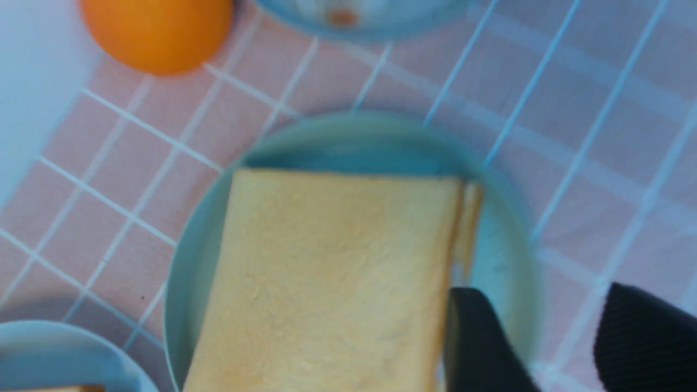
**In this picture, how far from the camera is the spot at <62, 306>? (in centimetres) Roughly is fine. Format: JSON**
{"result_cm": 29}

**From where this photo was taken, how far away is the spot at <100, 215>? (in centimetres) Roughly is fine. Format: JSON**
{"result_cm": 31}

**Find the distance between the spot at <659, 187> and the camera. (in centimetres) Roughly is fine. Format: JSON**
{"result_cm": 27}

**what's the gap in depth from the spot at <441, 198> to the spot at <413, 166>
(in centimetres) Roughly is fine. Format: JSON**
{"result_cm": 4}

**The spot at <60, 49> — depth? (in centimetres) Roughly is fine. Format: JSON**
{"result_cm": 29}

